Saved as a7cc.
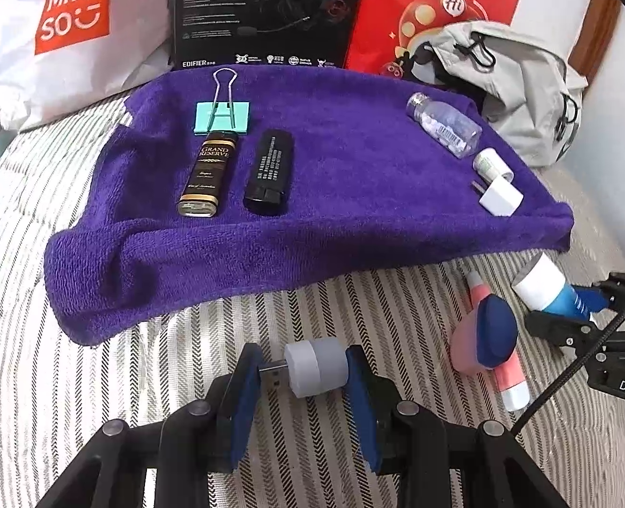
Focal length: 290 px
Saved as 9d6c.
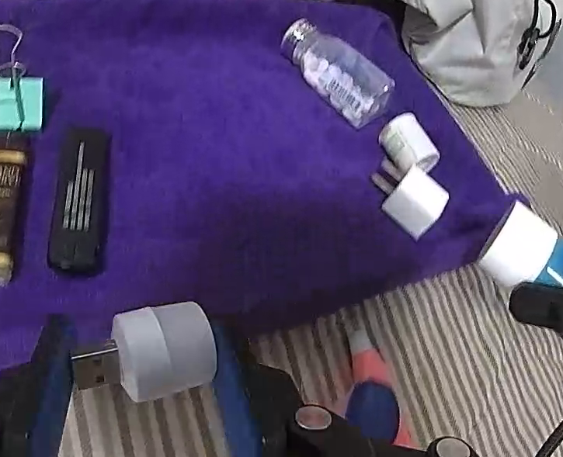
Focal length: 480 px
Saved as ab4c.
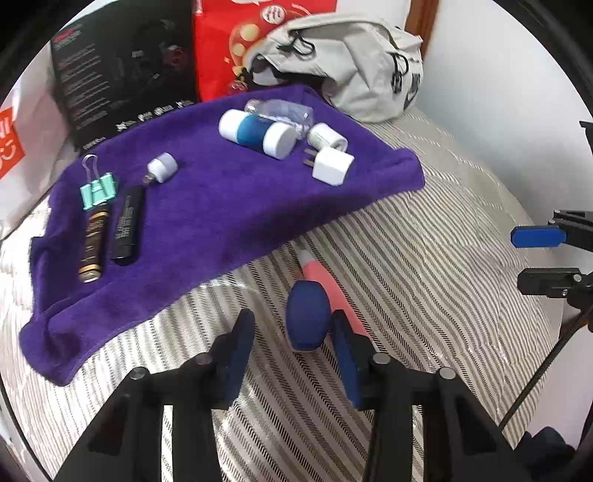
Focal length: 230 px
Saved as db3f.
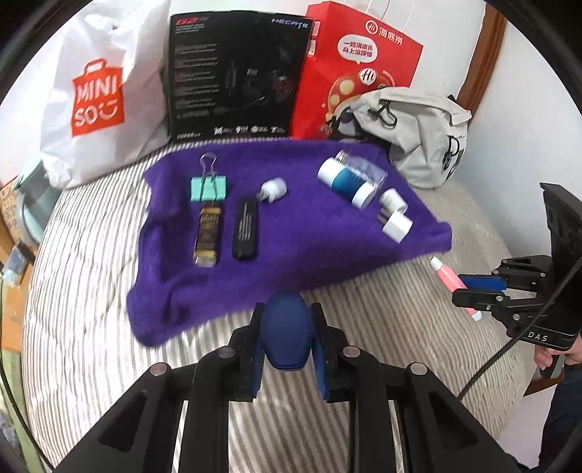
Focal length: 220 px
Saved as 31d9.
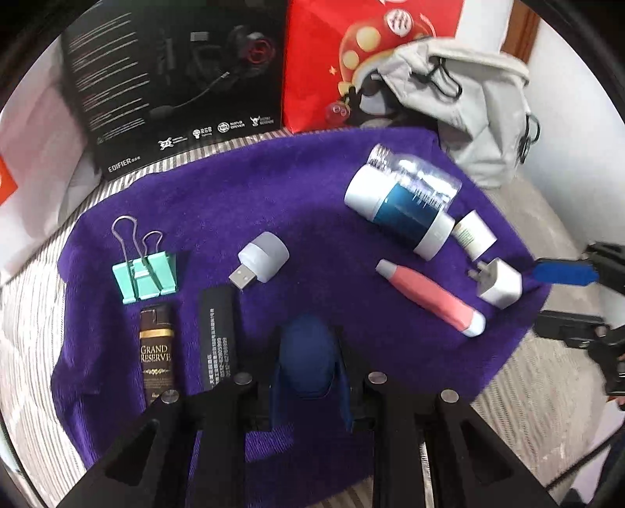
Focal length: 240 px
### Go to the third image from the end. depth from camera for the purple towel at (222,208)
0.174 m.

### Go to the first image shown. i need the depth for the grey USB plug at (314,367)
0.104 m.

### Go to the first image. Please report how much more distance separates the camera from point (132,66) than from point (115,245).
0.132 m.

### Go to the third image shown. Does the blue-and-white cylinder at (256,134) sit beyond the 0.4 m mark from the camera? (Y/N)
N.

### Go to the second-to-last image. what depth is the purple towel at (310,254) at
0.229 m.

